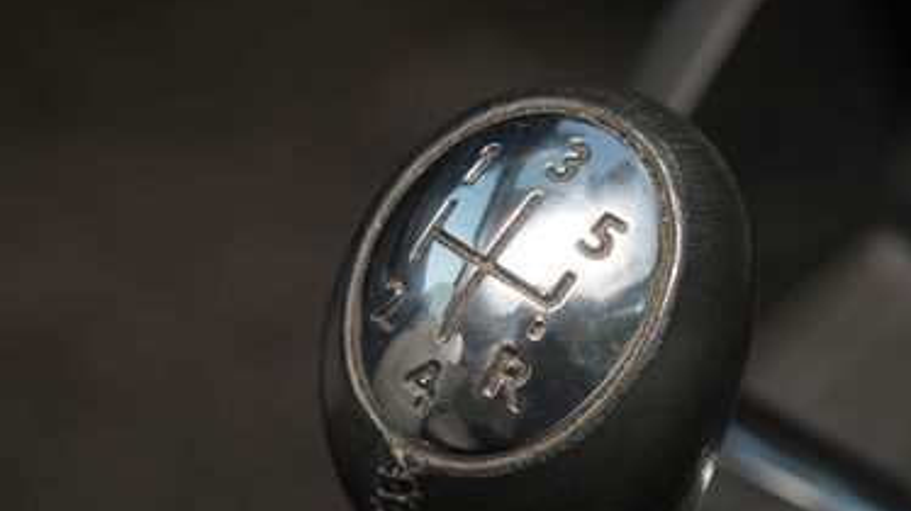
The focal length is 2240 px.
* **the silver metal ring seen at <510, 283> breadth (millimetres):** 37
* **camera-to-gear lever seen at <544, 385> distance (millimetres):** 262
